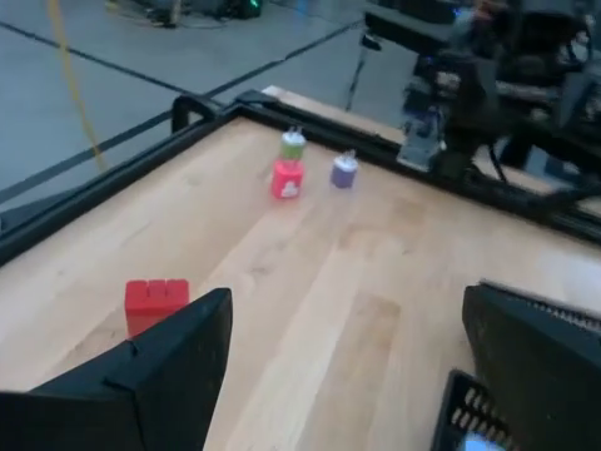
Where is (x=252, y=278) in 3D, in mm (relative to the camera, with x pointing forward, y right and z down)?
(412, -49, 54)

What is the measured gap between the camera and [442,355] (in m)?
0.38

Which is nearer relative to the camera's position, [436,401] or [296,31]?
[436,401]

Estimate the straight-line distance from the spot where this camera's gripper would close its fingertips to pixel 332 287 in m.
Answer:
0.32

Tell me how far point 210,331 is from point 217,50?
400.5 centimetres

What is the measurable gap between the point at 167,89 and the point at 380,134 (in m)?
2.50

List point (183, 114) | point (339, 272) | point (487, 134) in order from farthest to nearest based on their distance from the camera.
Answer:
point (183, 114), point (487, 134), point (339, 272)

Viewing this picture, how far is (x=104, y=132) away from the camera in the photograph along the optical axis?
225.7 centimetres

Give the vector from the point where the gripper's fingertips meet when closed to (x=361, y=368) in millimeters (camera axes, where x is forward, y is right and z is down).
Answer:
(242, 41, 105)

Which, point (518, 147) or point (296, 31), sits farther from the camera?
point (296, 31)

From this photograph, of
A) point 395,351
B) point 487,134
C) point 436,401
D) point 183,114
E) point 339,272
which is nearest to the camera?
point 436,401

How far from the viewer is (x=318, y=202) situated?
0.54 metres

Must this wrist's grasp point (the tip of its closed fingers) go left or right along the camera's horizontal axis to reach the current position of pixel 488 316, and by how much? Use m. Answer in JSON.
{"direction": "right", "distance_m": 0.031}

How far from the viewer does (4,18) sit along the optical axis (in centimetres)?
330.7

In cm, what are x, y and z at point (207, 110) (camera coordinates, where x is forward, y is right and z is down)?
(63.2, -14.4, -17.7)

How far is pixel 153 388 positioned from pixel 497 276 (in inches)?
19.74

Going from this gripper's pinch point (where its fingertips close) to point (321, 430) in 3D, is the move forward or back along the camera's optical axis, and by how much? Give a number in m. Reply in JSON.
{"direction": "forward", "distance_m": 0.193}

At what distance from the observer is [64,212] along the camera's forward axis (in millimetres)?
418

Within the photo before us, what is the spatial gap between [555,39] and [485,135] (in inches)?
7.73

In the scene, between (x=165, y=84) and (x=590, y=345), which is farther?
(x=165, y=84)

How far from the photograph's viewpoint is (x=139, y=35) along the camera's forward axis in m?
3.63

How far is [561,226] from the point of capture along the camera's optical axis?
595 millimetres

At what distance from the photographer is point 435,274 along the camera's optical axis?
46.8 centimetres

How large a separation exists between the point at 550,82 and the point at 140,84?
9.537 ft

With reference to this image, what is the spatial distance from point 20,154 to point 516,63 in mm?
2191

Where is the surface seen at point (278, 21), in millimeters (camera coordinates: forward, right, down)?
(4851, -259, -2426)

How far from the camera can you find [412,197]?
23.64 inches
